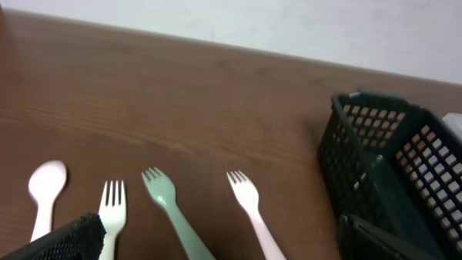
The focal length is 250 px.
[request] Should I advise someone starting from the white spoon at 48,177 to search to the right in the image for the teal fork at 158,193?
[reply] yes
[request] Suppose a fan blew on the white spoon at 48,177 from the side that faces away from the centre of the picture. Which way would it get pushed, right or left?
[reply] right
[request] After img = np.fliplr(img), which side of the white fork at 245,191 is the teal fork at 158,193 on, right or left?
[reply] right
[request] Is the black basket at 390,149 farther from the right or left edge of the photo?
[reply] left
